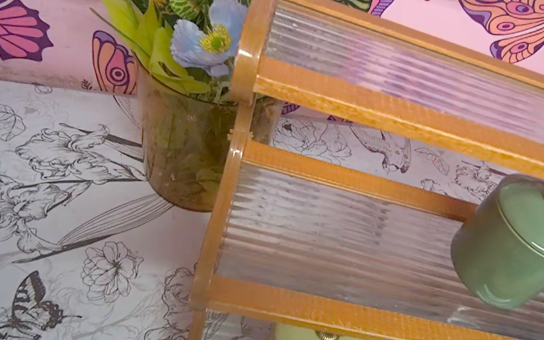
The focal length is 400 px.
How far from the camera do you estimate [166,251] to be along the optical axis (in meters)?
0.457

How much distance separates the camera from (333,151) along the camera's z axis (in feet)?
2.017

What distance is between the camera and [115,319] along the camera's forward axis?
1.318 feet

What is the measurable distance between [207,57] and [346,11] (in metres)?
0.112

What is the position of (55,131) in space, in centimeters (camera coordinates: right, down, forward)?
(-25.9, -4.2, 53.4)

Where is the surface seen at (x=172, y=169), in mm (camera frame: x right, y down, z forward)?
(-106, 0, 464)

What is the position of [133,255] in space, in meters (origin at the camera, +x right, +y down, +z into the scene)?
(-0.142, 0.086, 0.448)

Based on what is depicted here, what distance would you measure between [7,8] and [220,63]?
36.8 cm

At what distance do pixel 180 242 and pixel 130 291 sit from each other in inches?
2.76

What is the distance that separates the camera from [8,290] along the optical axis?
402 millimetres

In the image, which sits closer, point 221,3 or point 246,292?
point 246,292

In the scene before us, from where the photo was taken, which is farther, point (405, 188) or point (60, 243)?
point (60, 243)

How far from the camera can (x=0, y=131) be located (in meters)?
0.518

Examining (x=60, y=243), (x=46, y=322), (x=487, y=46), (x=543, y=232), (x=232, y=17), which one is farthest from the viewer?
(x=487, y=46)

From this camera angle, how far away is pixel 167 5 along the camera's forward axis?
1.146 ft

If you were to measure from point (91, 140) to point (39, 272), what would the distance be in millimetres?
172

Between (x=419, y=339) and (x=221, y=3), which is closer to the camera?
(x=419, y=339)

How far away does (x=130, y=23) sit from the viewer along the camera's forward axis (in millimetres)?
391

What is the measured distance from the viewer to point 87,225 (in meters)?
0.460

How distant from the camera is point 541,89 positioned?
0.260 meters

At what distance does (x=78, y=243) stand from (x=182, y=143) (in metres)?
0.143

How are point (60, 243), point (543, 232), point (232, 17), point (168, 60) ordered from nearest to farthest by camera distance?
point (543, 232)
point (232, 17)
point (168, 60)
point (60, 243)

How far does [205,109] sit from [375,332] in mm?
246
